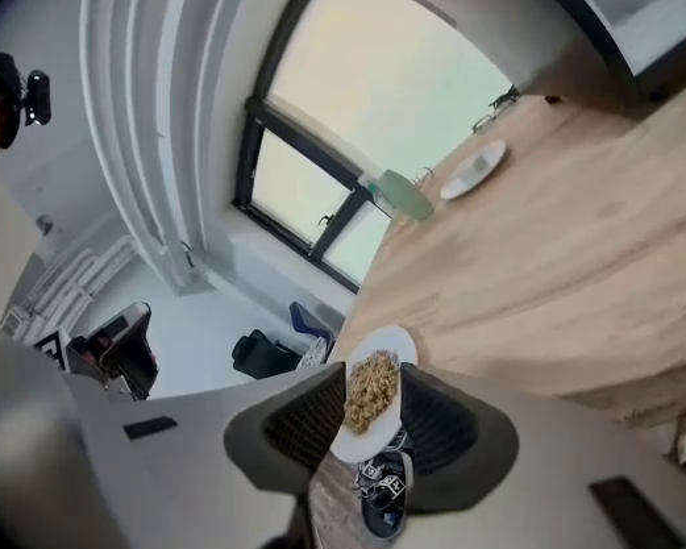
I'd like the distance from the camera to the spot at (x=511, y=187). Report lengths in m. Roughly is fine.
0.18 meters
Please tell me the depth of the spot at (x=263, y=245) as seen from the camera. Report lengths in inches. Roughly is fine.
65 inches
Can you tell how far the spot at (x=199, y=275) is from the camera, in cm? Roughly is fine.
215 centimeters
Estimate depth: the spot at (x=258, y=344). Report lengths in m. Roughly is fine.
2.02 meters
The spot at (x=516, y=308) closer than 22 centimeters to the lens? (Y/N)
Y
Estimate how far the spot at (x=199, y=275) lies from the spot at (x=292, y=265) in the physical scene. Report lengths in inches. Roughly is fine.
53 inches
